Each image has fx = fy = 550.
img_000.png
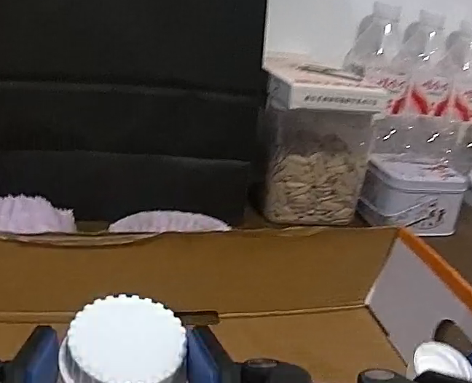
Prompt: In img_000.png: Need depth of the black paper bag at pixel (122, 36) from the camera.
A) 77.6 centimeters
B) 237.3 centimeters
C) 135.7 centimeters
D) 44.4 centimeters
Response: D

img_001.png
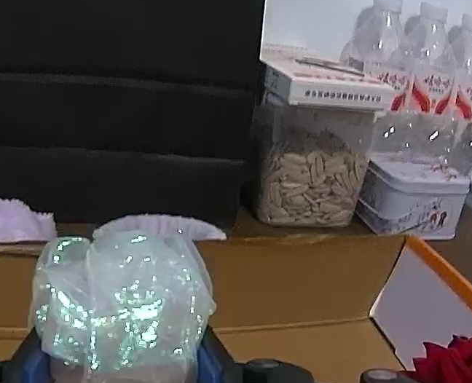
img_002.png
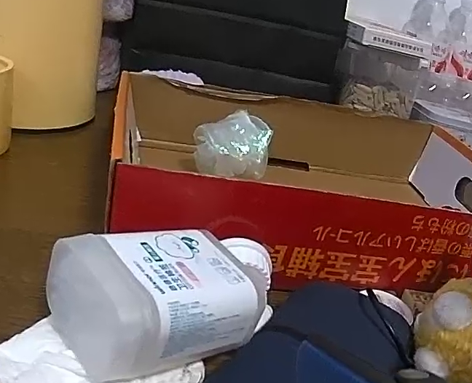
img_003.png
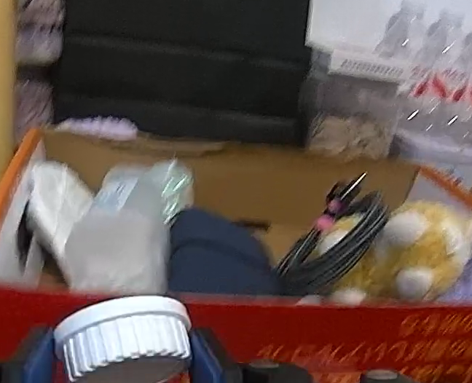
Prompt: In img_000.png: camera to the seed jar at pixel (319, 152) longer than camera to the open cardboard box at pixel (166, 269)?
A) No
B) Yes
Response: B

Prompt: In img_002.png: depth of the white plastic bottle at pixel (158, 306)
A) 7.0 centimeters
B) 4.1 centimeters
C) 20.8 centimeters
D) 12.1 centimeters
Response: C

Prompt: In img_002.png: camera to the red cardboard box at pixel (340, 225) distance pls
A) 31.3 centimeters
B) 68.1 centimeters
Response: A

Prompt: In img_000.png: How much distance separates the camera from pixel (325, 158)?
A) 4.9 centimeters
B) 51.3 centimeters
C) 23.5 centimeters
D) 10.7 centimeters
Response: B

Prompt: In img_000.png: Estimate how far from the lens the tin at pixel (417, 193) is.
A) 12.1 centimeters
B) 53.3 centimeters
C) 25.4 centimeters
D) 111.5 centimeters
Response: B

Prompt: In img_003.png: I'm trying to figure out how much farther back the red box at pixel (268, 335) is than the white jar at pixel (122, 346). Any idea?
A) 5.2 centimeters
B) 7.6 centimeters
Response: B

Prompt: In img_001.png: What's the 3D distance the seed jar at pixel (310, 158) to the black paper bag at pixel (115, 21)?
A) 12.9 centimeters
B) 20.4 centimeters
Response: B

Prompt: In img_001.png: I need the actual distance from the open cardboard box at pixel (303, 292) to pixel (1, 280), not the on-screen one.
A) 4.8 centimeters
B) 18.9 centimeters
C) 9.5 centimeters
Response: B

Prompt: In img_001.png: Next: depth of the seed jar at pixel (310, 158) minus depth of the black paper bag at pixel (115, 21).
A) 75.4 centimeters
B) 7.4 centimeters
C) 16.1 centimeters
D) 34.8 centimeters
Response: B

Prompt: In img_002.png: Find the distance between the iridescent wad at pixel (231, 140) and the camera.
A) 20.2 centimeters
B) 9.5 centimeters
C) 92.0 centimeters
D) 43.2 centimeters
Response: D

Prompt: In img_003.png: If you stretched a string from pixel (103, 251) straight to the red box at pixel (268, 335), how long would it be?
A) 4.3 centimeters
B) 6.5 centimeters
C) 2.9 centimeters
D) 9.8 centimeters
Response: D

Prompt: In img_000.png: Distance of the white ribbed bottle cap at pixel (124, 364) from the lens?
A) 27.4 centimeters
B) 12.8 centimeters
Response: B

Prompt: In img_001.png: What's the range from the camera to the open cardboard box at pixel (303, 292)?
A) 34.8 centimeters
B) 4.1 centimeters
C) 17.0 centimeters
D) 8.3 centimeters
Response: A

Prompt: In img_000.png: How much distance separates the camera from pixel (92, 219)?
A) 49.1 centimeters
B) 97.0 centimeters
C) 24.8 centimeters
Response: A

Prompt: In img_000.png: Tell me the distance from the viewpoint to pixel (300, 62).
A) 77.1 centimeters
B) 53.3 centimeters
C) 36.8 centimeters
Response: B

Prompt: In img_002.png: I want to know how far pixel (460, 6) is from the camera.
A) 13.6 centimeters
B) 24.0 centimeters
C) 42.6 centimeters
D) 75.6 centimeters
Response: D

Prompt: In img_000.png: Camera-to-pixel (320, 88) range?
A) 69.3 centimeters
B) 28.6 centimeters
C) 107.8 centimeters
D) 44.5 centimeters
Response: D

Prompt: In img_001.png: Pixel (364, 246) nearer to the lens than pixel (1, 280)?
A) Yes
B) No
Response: B

